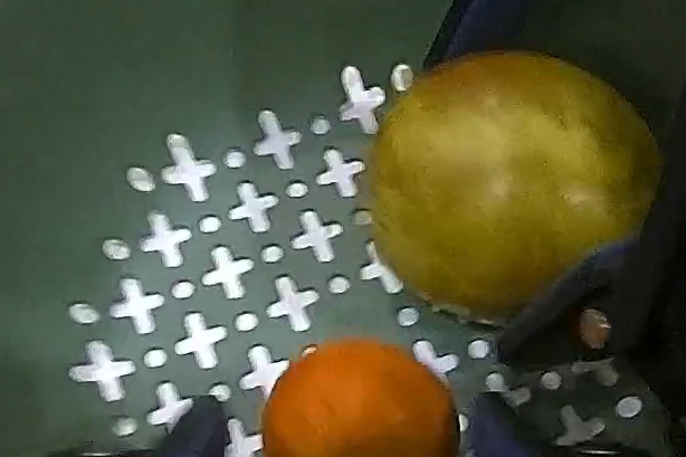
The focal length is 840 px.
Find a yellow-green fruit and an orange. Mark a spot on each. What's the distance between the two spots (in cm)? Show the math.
Yellow-green fruit: at (507, 167), depth ≈ 17.0 cm
Orange: at (358, 424), depth ≈ 15.6 cm
Gap across the image ≈ 5.9 cm
Depth gap = 17.0 - 15.6 = 1.4 cm
Straight-line distance = √(gap across the image² + depth gap²) = √(5.9² + 1.4²) = 6.1 cm
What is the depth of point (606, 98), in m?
0.175
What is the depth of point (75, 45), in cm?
19.3
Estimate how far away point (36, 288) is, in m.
0.196
